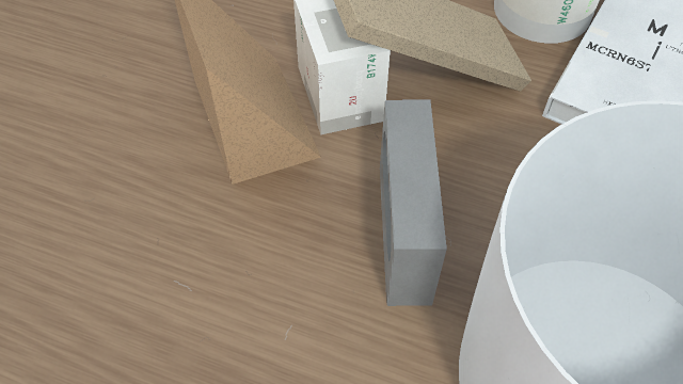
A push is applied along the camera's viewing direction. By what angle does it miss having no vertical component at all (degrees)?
about 56 deg
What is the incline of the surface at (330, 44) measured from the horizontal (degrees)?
about 0 deg
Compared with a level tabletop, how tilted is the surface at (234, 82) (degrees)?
about 60 deg
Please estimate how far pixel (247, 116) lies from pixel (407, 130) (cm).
about 7.6 cm
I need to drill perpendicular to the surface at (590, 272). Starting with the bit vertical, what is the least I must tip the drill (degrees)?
about 0 deg
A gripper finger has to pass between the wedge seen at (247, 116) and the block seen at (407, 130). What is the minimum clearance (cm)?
about 3.2 cm
